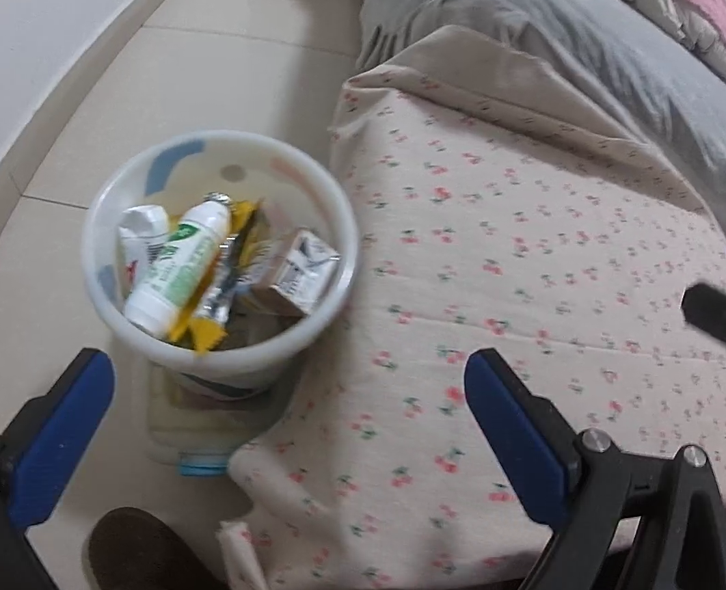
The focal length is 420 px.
- Tell me the distance from the viewpoint to the dark slipper at (155, 579).
- Approx. 319 mm.
- Tell me which of the spot at (487, 493) and the crumpled white pack at (141, 234) sits nearer to the lens.
- The spot at (487, 493).
- Which one is more distant from the lens: the spot at (311, 32) or the white plastic bin at (346, 223)?
- The spot at (311, 32).
- Order the small brown carton at (299, 275) and the bed at (545, 285) by distance to the camera: which is closest?
- The small brown carton.
- Distance between the bed at (545, 285) and the grey duvet at (545, 11) please
- Approx. 263 mm.
- The grey duvet at (545, 11): less than 600 mm from camera?
- Yes.
- Please give distance of the spot at (532, 7) from the white plastic bin at (346, 223).
- Approx. 283 mm.
